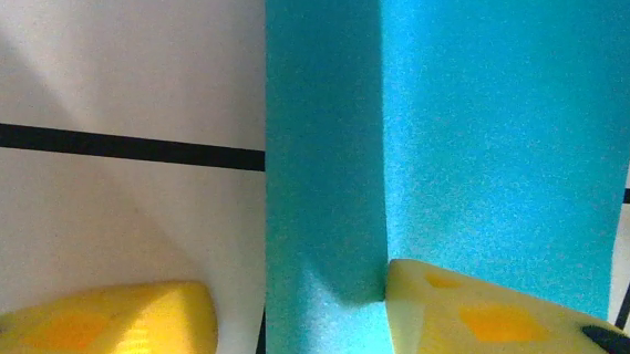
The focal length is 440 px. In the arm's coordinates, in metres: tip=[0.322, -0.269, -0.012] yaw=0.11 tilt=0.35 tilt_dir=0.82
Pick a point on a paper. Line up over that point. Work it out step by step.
Paper: pixel (447, 51)
Spot straight below the gripper: (285, 279)
Error right in the image: about 0.032 m
Error up in the image: about 0.048 m
Image right, in the arm's axes = (cos(yaw), sin(yaw)) = (cos(0.11), sin(0.11)) = (0.994, 0.110)
Image up, in the arm's axes = (-sin(yaw), cos(yaw)) = (-0.110, 0.994)
Move = error right * image right + error up * image up = 0.032 * (0.994, 0.110) + 0.048 * (-0.110, 0.994) = (0.027, 0.051) m
New position = tip + move = (0.322, -0.269) + (0.027, 0.051) = (0.349, -0.218) m
Distance to move = sqrt(0.027^2 + 0.051^2) = 0.058 m
Lined up to begin with (within 0.02 m)? 0.058 >= 0.02, so no
